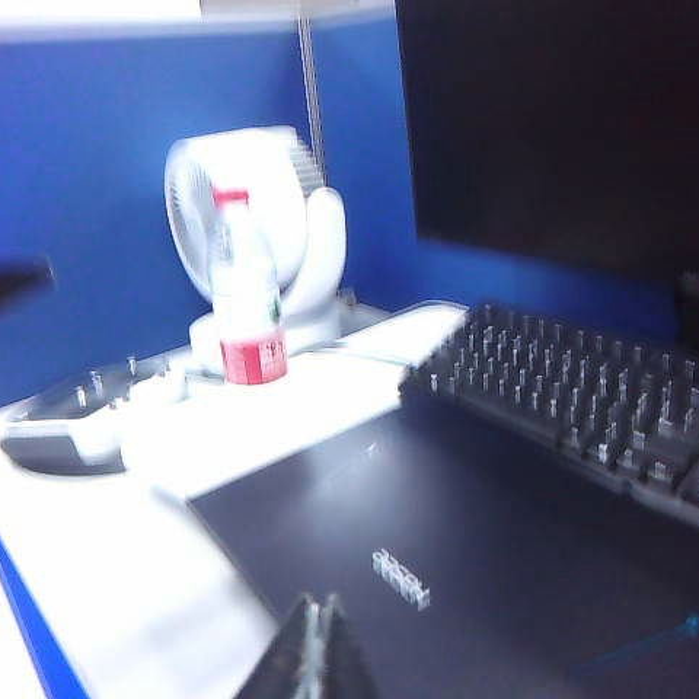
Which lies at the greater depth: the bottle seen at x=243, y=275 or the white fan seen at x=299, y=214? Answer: the white fan
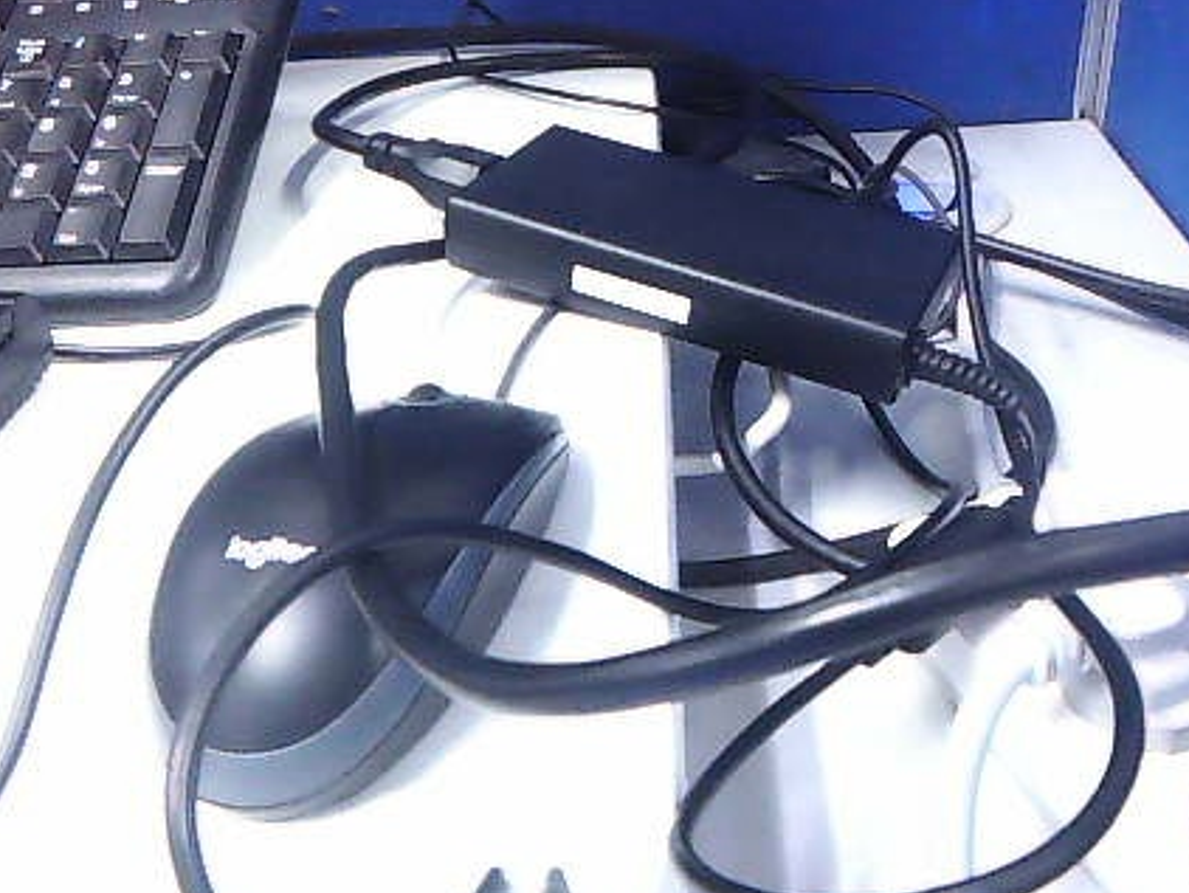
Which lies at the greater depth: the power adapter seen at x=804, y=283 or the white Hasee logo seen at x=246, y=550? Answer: the power adapter
